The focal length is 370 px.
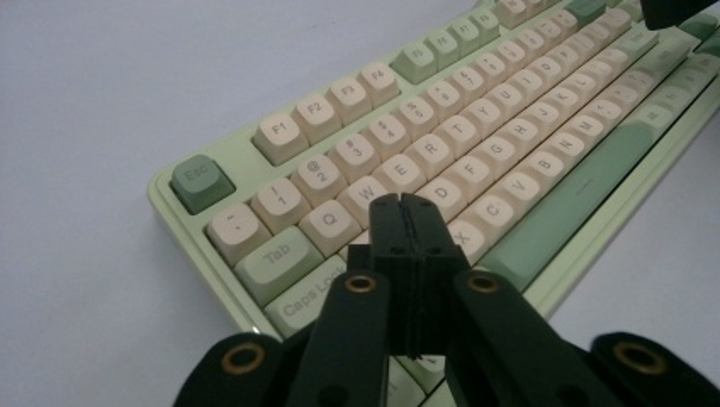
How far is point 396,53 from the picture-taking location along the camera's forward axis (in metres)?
0.199

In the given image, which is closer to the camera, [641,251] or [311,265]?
[311,265]

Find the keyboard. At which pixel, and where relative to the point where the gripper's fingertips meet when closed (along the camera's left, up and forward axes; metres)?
[476, 134], offset (-0.044, 0.040, 0.057)

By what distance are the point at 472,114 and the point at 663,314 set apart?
119mm

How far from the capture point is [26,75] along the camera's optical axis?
0.226 metres

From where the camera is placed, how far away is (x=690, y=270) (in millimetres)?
168

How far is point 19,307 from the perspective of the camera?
147mm

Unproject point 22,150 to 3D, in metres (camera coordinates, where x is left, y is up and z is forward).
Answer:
(0.178, 0.029, 0.193)

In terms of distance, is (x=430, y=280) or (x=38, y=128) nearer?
(x=430, y=280)

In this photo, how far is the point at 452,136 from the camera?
16.7cm

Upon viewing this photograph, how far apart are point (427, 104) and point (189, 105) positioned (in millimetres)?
140

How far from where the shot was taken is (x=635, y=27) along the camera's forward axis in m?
0.231

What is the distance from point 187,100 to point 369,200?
5.63 inches

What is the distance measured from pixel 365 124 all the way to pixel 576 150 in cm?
9.7

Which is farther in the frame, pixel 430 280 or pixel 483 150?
pixel 483 150

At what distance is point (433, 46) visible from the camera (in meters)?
0.195

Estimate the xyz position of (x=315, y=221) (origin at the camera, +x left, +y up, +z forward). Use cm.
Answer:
(1.7, -0.6, 13.8)

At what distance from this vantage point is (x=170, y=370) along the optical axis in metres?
0.136
